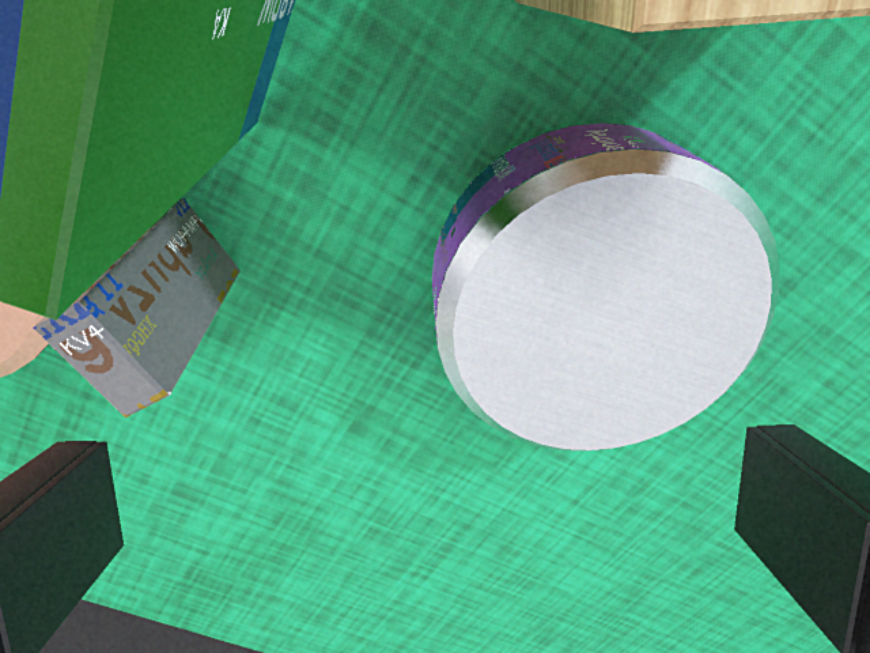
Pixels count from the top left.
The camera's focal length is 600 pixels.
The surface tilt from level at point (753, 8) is 1 degree.
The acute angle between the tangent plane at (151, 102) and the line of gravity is 0 degrees.
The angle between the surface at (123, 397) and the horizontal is 0 degrees.
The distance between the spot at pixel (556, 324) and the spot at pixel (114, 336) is 4 inches.
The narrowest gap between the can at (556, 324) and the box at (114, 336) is 2 inches.
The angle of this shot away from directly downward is 30 degrees.
